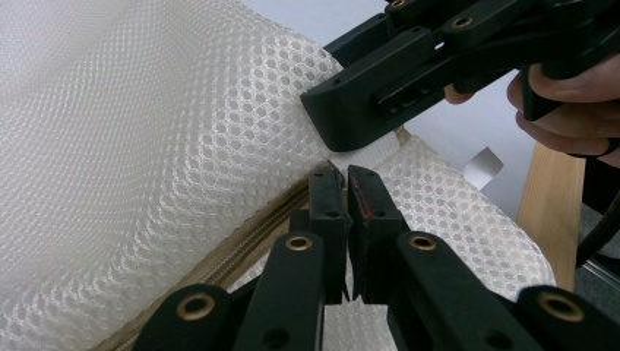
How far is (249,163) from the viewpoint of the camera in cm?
12.8

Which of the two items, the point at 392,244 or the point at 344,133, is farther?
the point at 344,133

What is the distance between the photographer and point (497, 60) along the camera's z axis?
114 millimetres

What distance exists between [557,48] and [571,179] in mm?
214

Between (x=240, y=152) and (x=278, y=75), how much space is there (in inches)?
1.38

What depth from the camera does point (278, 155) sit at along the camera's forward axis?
0.130 m

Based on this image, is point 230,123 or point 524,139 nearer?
point 230,123

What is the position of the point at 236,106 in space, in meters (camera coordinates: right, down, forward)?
(-0.030, -0.028, 0.127)

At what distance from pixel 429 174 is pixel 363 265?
7.4cm

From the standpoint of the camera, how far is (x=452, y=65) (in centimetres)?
11.6

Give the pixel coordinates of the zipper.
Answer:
[242,244]

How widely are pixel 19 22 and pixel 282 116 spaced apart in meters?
0.220

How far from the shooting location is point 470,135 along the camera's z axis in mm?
266

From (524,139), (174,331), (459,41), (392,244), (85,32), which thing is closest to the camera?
(174,331)

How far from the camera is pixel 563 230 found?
23.0 cm

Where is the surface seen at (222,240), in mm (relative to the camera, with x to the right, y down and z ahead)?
(-34, 26, 125)

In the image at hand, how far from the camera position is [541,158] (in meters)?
0.273

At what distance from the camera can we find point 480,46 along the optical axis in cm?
11.3
